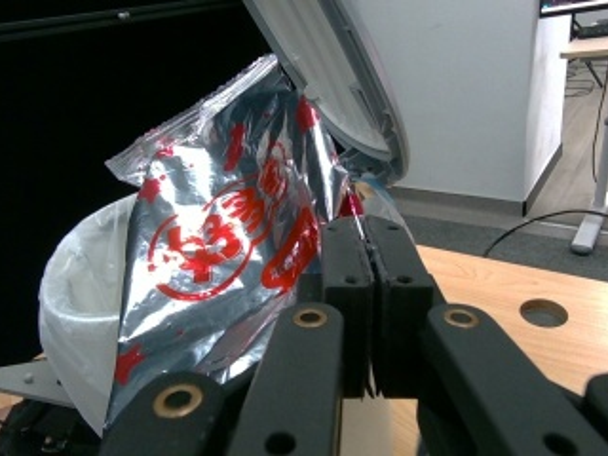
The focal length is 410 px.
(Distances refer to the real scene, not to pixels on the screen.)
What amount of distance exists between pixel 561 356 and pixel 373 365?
417 millimetres

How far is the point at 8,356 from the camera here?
1.07 metres

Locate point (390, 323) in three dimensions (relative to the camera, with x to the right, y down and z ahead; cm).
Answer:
(1.7, 1.8, 7.8)

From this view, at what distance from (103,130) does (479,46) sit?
1.39 m

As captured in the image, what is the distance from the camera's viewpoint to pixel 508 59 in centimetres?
155.5

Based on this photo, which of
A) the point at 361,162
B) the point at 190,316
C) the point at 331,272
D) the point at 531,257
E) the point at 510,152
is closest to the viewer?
the point at 331,272

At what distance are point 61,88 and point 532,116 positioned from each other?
5.536 feet

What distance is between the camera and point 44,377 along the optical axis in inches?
11.89

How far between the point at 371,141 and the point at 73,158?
1.07 meters

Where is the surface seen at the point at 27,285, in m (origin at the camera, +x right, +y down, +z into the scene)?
(-0.698, 0.147, 1.074)

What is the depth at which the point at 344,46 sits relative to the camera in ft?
0.57

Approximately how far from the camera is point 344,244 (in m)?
0.09

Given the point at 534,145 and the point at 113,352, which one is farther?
the point at 534,145

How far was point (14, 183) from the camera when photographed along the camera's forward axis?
1015 mm

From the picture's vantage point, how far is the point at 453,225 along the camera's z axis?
73.80 inches

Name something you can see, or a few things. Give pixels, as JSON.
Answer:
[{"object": "bag", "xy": [217, 236]}, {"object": "lid", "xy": [331, 65]}]

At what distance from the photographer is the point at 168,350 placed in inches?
4.48

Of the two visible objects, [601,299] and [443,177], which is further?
[443,177]
